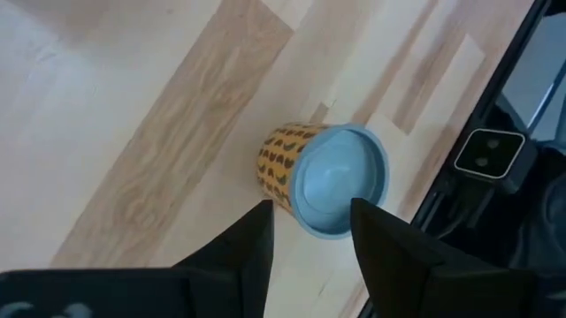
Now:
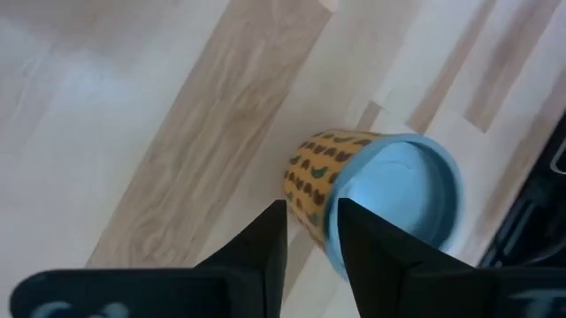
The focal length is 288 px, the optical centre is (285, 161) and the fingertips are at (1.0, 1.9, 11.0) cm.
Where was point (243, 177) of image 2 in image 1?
[218, 155]
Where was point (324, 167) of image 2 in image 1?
[292, 145]
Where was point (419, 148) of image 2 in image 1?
[359, 136]
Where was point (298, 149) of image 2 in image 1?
[271, 134]
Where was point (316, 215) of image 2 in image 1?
[285, 178]
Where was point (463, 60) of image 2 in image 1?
[393, 76]
